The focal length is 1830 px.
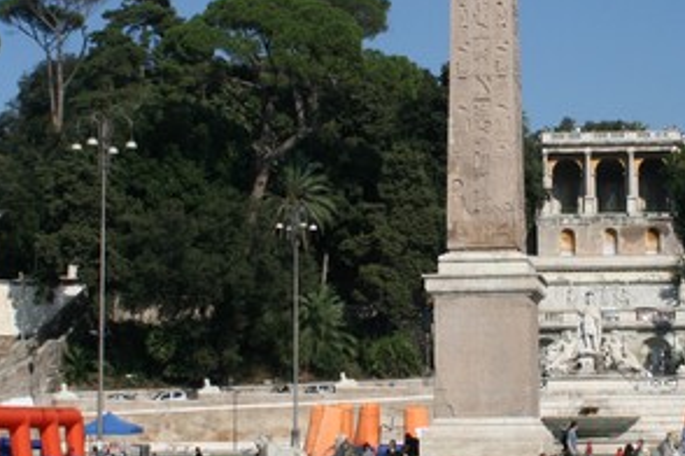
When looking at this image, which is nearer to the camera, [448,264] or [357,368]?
[448,264]

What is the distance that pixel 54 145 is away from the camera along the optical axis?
74423 mm

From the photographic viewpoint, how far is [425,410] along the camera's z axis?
46989 millimetres

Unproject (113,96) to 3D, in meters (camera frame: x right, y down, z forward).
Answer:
(-8.88, -5.11, 72.35)

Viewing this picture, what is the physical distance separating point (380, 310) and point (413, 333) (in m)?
1.94

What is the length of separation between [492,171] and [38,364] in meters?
39.5

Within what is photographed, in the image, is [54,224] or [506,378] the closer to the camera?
[506,378]

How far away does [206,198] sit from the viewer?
63.6 m

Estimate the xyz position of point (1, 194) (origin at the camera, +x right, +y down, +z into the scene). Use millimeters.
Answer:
(-12813, -1265, 70433)

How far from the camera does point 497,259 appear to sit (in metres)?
23.1

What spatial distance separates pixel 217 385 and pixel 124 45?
2246cm

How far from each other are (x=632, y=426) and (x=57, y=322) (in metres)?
23.7

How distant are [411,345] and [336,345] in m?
2.91

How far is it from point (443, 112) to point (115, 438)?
19056 mm

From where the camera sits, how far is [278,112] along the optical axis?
69.0m

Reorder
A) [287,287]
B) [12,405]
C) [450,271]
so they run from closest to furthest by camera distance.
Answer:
[450,271], [12,405], [287,287]

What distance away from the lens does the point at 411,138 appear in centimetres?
6558

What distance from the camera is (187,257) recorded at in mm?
58020

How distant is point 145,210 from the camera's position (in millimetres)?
64389

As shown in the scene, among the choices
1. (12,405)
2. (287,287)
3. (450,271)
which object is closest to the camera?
(450,271)

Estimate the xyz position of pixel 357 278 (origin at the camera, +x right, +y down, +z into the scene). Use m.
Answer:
(0.55, 1.82, 66.67)

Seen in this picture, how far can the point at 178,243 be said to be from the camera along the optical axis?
5834 cm
